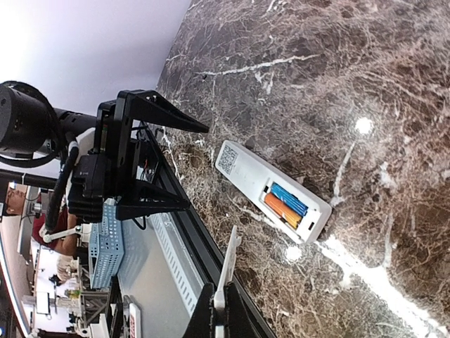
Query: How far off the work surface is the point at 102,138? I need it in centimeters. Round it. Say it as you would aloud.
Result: fifteen centimetres
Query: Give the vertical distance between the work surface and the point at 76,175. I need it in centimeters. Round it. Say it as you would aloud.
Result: seventeen centimetres
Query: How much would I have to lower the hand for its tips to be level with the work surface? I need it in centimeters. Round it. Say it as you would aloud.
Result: eleven centimetres
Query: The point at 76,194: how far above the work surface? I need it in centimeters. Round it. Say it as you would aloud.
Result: seventeen centimetres
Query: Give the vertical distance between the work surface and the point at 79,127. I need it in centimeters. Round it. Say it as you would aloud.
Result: eighteen centimetres
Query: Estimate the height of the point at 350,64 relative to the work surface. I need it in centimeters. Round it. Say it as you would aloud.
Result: zero centimetres
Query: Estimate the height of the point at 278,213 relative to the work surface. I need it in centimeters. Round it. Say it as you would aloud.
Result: two centimetres
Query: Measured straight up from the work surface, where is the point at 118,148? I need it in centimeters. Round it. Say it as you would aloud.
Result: fourteen centimetres
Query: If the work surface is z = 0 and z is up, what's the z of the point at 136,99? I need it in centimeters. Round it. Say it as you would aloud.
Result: thirteen centimetres
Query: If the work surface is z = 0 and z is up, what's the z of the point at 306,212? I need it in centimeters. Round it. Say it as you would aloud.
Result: two centimetres
